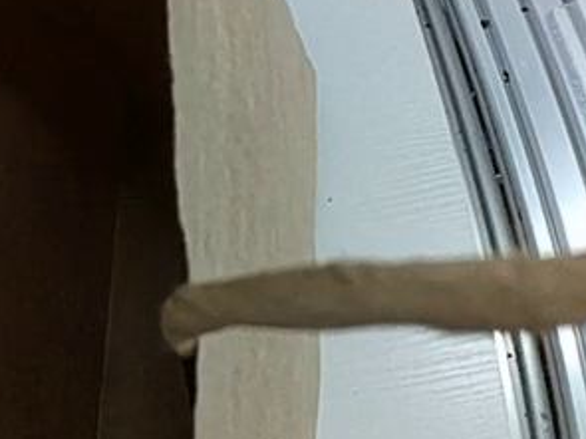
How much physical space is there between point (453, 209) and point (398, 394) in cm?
10.8

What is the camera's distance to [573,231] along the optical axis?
0.36 meters

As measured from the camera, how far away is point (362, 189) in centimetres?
39.1

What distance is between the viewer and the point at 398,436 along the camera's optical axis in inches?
13.76

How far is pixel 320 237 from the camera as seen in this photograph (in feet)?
1.26

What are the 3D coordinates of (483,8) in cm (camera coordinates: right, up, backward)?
(12.5, 13.2, -41.0)

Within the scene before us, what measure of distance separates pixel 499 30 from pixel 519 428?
23.5 cm

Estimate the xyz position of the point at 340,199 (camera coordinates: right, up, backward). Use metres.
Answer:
(0.027, 0.011, -0.390)

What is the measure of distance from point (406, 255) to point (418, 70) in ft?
0.38

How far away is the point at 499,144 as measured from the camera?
38.6cm

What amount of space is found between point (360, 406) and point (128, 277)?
0.14 m

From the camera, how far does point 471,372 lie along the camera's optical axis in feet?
1.17

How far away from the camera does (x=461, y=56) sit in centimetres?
41.0

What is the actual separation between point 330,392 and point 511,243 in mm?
131

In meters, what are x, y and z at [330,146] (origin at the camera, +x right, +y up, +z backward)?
(0.022, 0.043, -0.400)

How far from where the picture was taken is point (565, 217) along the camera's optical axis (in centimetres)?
36.2

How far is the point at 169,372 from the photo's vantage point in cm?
32.5
